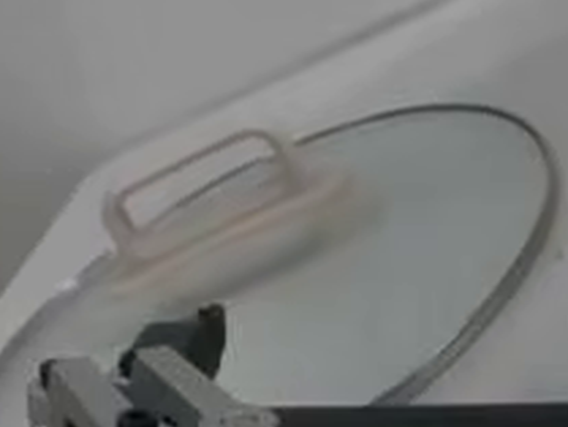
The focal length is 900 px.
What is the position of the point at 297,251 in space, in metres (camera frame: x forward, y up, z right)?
(0.411, -0.016, 0.007)

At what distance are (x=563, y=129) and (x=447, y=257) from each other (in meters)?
0.094

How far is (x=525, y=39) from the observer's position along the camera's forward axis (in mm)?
513

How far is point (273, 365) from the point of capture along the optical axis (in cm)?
33.8

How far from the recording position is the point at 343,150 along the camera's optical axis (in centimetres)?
49.3

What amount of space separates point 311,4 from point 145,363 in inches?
21.40

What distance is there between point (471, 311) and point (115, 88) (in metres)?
0.494

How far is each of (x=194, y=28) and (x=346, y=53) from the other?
12.4cm

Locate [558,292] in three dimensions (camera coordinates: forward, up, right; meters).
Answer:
(0.292, -0.026, 0.091)

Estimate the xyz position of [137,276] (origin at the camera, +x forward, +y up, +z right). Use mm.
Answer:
(404, -26, -63)

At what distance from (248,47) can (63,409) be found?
22.08 inches

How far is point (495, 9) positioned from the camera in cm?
59.5

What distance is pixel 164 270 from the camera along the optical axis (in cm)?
40.1

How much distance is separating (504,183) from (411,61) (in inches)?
9.12

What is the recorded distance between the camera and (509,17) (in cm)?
56.4

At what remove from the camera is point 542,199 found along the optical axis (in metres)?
0.345

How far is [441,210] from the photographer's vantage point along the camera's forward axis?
1.232 feet

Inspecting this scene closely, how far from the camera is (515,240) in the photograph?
0.328 m
